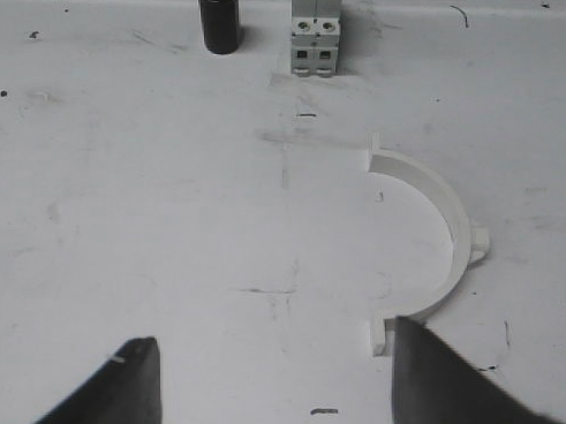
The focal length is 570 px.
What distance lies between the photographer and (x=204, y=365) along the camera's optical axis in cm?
33.3

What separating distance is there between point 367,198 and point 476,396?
31.0cm

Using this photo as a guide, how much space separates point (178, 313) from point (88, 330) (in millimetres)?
55

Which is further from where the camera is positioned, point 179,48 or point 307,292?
point 179,48

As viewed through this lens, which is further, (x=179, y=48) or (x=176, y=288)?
(x=179, y=48)

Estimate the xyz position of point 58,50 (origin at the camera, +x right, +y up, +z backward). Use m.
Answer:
(-0.183, 0.132, -0.463)

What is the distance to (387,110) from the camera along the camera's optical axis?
0.43m

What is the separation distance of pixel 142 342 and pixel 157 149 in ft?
1.05

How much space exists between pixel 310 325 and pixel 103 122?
0.22 m

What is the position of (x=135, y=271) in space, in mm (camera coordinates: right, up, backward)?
(-95, -38, -364)

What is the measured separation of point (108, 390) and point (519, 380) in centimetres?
29.9

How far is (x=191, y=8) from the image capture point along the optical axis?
489 mm

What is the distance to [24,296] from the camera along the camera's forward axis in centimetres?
35.3

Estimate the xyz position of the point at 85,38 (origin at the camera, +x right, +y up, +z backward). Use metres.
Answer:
(-0.163, 0.143, -0.470)

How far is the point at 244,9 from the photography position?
1.600 feet

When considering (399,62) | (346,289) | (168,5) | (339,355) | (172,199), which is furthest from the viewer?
(168,5)

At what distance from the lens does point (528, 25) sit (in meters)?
0.48

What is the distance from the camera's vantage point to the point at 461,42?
46.7 cm

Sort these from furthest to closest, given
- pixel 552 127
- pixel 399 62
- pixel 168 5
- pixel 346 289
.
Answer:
pixel 168 5 → pixel 399 62 → pixel 552 127 → pixel 346 289

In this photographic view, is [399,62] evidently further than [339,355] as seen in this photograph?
Yes

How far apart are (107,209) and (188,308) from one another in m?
0.09

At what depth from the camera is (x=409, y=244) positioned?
0.38 meters

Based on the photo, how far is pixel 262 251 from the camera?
37.2 cm
